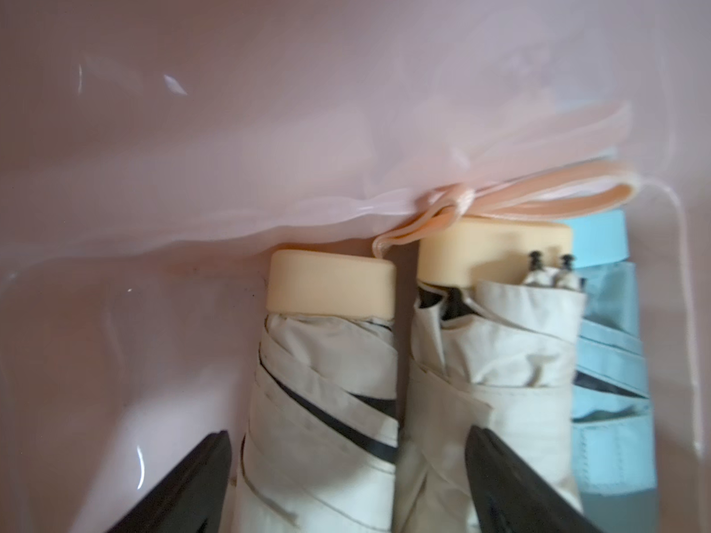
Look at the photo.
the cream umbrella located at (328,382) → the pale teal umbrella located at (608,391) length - 0.123 metres.
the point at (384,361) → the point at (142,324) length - 0.102 metres.
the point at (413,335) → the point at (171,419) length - 0.110 metres.
